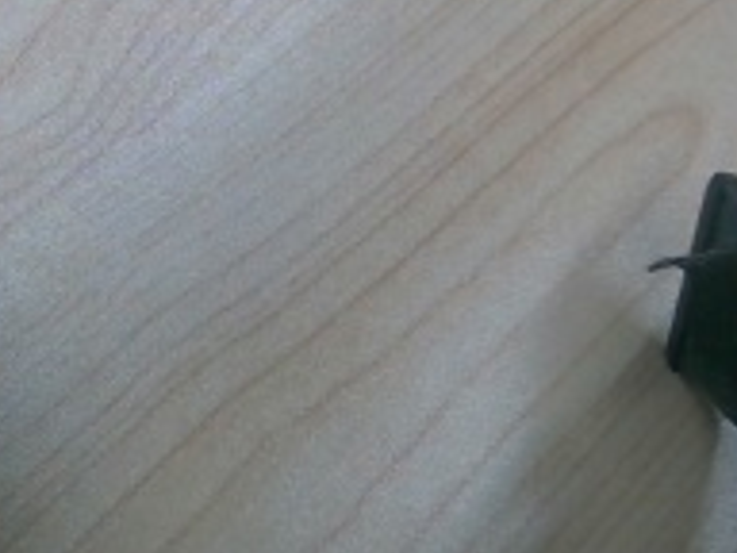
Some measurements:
Using depth, how far is the spot at pixel <21, 101> from the spot at pixel <255, 451>?
Answer: About 5.5 centimetres
How far from the camera would you say the spot at pixel <255, 451> is?
Answer: About 9.4 centimetres
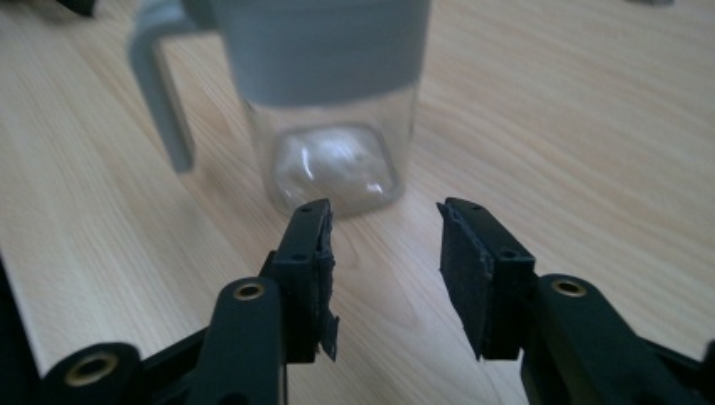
Using depth, how far is the spot at pixel <351, 356> from the spot at pixel <619, 201>?
Answer: About 16.0 centimetres
How far from the camera would you say the spot at pixel <295, 358> is?
Answer: About 7.6 centimetres
